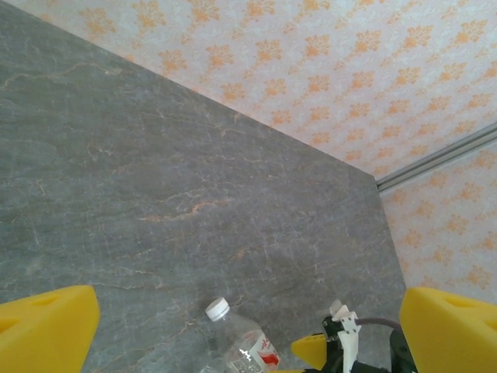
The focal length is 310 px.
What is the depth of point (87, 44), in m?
0.539
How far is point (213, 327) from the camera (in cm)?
45.5
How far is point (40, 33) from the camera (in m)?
0.492
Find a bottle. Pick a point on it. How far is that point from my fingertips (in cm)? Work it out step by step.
Where the fingertips would meet: at (248, 300), depth ≈ 9.4 cm
Bottle: at (244, 346), depth ≈ 41.1 cm
Forward = object depth - fingertip depth = 41.1 - 9.4 = 31.7 cm
Right of the fingertips ≈ -0.2 cm
Down from the fingertips ≈ 18.0 cm
Total distance = sqrt(forward^2 + right^2 + down^2) = sqrt(31.7^2 + (-0.2)^2 + 18.0^2) = 36.5 cm
